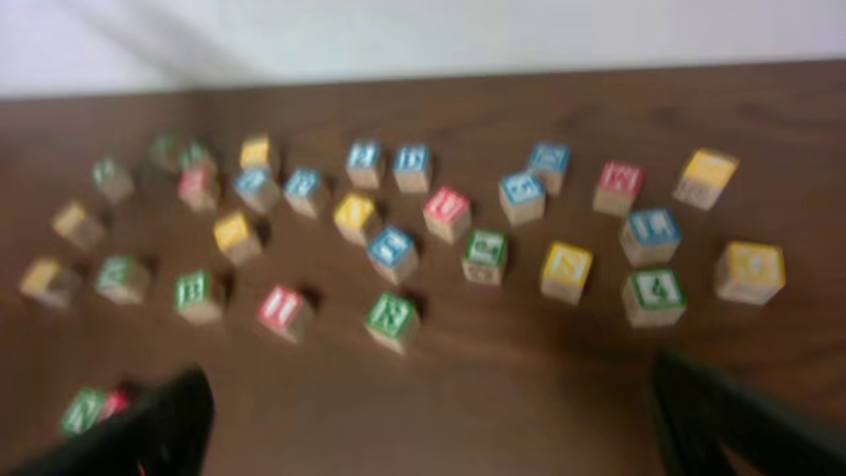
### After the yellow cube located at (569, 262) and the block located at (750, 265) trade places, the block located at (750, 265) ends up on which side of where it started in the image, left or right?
Left

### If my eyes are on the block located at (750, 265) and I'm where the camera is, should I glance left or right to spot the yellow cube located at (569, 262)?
Left

